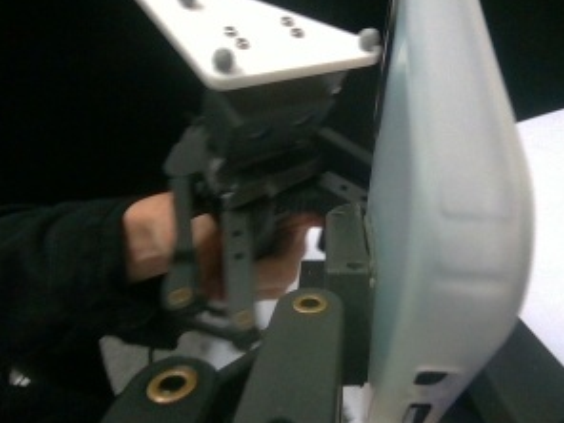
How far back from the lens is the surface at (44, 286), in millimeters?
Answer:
about 290 mm
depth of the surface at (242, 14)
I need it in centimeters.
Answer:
about 15.9 cm
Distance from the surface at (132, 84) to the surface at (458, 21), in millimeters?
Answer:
about 816 mm
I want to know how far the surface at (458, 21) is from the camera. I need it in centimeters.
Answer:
about 5.8 cm
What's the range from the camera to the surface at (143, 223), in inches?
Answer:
about 10.7 in
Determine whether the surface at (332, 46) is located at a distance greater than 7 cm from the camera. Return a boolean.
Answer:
true
